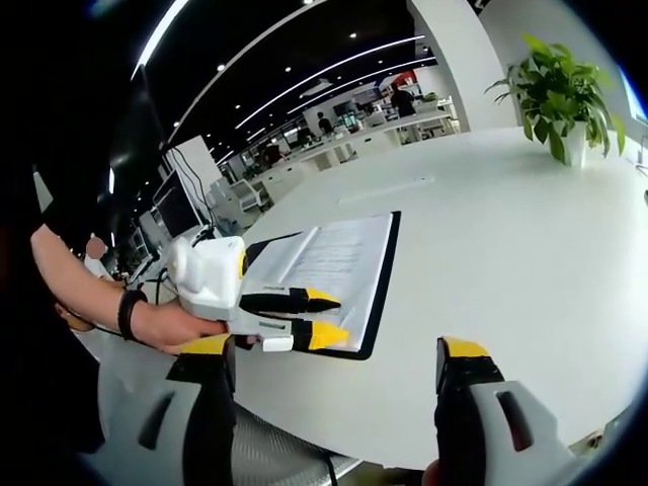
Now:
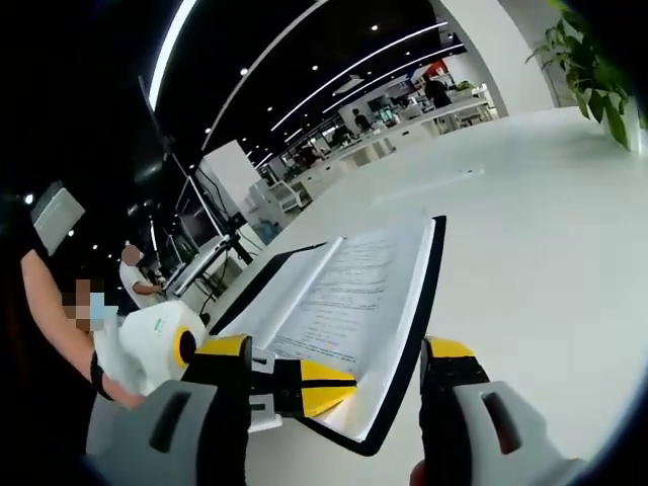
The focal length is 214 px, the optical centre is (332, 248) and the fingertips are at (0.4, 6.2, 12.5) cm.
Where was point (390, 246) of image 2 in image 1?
[360, 232]
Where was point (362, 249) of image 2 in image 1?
[338, 233]
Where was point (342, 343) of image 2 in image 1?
[329, 293]
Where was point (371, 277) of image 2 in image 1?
[346, 252]
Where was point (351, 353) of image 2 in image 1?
[337, 299]
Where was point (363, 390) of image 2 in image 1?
[350, 320]
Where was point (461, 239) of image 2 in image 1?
[414, 233]
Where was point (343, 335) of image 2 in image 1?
[329, 288]
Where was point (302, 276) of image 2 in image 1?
[285, 256]
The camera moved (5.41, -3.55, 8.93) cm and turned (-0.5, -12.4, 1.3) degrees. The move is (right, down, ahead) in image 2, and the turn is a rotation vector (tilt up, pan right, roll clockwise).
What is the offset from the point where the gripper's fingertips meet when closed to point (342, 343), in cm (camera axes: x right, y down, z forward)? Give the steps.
In image 1: (329, 293)
Lens distortion: too large to triangulate
Estimated depth ~ 20.3 cm
Right of the camera ~ 1.0 cm
Down from the camera ~ 9.8 cm
Offset = (right, down, depth) - fingertips = (1.0, 9.8, 20.3) - (0.4, 6.2, 12.5) = (0.6, 3.6, 7.8) cm
Would closing now pinch that exact spot? no
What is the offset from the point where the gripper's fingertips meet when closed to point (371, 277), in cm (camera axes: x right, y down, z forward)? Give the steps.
In image 1: (346, 252)
Lens distortion: small
With the camera's turn undone = (346, 252) rotated by (0.5, 12.4, -1.3) degrees = (394, 249)
Parallax in y = 249 - 277 = -28 px
Pixels from centre = 249 - 248 = 1 px
Depth = (focal length * move down - pixels from centre * move ahead) / parallax = (214 * (-3.55) - 1 * 8.93) / (-28) = (-759.7 - 8.93) / (-28) = -768.63 / (-28) = 27.5 cm
Right of the camera ~ 5.0 cm
Down from the camera ~ 3.9 cm
Offset = (right, down, depth) - fingertips = (5.0, 3.9, 27.5) - (0.4, 6.2, 12.5) = (4.6, -2.3, 15.0) cm
Would closing now pinch that exact spot? no
